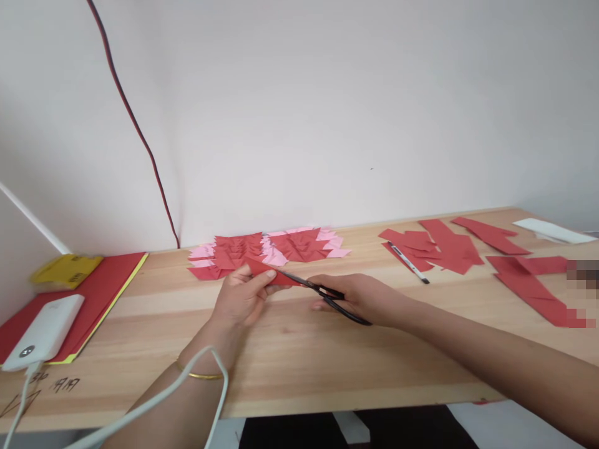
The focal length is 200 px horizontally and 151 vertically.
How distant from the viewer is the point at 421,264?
431mm

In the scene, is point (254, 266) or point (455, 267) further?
point (455, 267)

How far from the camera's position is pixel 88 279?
0.409m

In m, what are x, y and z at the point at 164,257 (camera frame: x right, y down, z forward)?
(-0.356, 0.117, 0.468)

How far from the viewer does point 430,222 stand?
0.556 meters

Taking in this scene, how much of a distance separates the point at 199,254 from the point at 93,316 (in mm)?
255

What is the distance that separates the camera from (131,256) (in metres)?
0.475

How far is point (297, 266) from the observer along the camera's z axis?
43.1 cm

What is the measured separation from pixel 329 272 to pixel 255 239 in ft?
0.652

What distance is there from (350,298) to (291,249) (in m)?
0.207

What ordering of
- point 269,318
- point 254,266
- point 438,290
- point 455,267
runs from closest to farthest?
1. point 254,266
2. point 269,318
3. point 438,290
4. point 455,267

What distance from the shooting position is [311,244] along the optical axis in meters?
0.469

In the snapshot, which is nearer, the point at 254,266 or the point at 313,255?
the point at 254,266

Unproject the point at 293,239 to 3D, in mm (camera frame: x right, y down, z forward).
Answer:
(-18, 48, 480)

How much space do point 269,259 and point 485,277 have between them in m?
0.387

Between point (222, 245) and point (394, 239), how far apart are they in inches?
16.02

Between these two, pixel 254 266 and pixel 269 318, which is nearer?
pixel 254 266

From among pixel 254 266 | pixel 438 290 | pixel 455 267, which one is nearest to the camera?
pixel 254 266

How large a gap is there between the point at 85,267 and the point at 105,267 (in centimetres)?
5.2

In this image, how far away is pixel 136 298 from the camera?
1.208 ft

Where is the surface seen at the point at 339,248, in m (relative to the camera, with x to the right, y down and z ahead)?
(0.084, 0.073, 0.466)

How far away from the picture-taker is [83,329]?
0.307 metres

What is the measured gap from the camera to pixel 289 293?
378 millimetres
